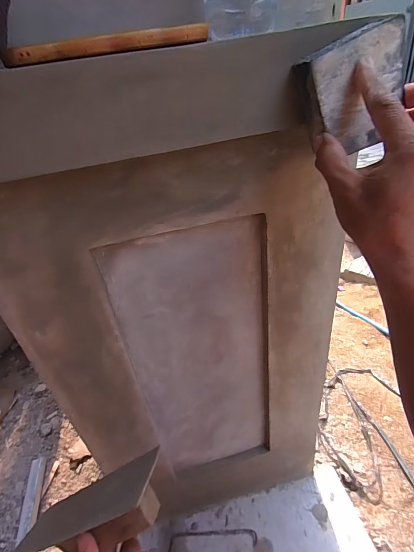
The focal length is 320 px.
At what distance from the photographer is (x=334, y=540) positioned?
2.086ft

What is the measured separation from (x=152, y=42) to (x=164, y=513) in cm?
82.8

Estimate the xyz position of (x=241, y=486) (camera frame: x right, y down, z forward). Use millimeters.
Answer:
(76, 466, 707)

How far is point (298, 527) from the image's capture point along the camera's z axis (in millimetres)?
659

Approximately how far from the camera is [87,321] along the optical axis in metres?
0.380

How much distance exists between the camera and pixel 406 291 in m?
0.246

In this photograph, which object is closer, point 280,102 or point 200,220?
point 280,102

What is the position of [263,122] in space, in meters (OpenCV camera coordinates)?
(0.050, -0.136, 0.276)

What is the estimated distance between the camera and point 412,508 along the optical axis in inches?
26.31

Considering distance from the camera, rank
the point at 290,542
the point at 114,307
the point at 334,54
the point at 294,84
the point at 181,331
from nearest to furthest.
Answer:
the point at 334,54
the point at 294,84
the point at 114,307
the point at 181,331
the point at 290,542

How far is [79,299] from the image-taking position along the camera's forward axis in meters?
0.360

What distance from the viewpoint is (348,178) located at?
0.790 ft

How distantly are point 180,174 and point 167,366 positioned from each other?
283 millimetres

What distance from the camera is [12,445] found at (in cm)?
78.1

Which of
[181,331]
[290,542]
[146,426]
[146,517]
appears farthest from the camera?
[290,542]

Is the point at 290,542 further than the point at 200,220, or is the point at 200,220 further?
the point at 290,542

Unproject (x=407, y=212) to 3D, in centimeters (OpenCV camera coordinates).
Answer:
(14.5, -4.6, 22.6)

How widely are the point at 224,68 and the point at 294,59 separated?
2.42 inches

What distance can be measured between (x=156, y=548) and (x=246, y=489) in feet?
0.698

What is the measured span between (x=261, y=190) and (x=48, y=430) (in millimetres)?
819

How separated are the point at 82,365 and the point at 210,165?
0.300 metres

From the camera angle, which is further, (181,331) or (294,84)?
(181,331)

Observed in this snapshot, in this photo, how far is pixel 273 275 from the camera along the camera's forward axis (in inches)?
16.17
